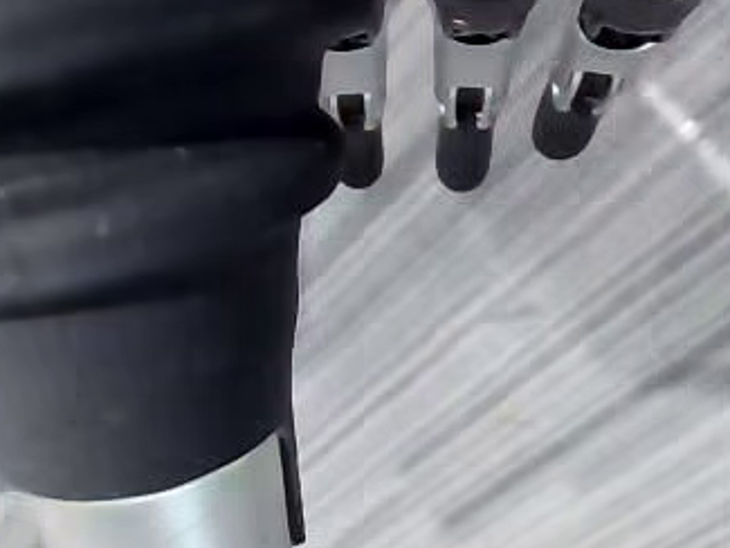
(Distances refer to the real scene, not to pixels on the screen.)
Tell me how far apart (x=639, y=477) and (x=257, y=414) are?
0.594 meters

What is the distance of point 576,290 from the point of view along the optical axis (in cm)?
59.4

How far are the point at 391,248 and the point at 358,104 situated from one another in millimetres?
520

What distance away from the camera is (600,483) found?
0.588m

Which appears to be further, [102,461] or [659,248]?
[659,248]

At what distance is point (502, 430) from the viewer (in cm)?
62.6

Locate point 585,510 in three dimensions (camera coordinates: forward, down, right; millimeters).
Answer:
(595, 213, 198)

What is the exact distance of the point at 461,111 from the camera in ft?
0.552

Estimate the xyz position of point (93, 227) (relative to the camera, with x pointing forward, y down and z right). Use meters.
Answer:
(0.045, -0.003, -0.018)

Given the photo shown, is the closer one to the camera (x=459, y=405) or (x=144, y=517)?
(x=144, y=517)

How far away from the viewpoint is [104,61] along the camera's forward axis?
43 millimetres

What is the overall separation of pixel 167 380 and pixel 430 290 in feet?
1.990

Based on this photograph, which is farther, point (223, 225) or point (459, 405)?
point (459, 405)

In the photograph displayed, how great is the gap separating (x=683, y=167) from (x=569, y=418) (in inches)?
9.03

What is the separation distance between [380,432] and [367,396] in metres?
0.039

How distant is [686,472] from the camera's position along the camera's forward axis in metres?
0.558

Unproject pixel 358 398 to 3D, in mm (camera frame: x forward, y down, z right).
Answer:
(693, 129, -7)

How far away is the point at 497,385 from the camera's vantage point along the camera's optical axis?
62.6 centimetres

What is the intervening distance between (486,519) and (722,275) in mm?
302

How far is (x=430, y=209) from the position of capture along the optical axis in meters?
0.650

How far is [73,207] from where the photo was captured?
0.147ft
